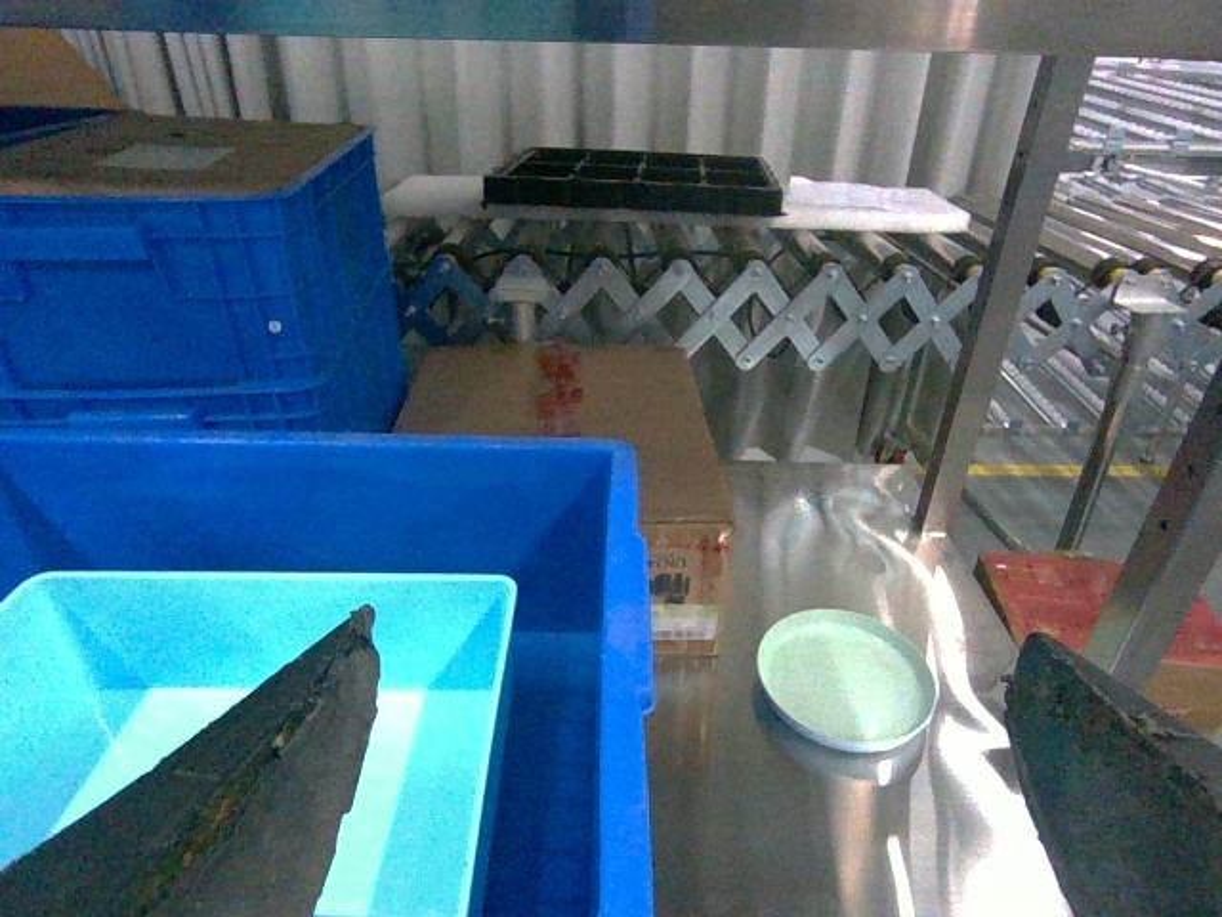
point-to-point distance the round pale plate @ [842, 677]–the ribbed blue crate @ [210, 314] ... 0.694m
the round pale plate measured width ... 0.179m
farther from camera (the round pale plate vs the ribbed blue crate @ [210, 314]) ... the round pale plate
